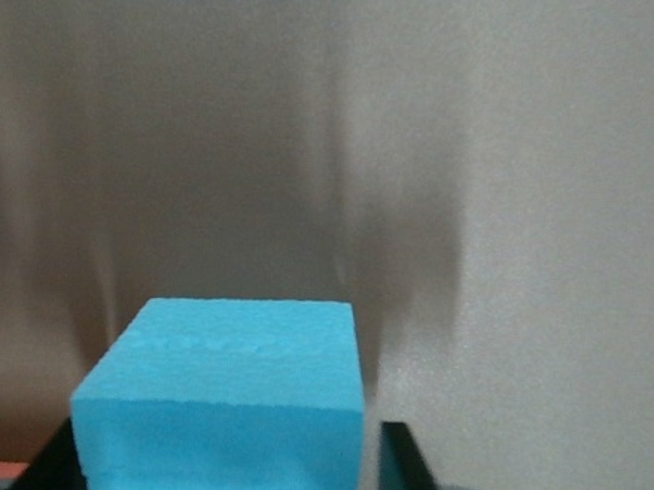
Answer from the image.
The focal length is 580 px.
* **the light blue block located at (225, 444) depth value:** 11.2 cm
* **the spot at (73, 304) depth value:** 16.6 cm
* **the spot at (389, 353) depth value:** 17.2 cm
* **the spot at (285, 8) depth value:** 14.6 cm
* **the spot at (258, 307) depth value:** 16.1 cm
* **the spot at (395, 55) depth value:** 15.0 cm
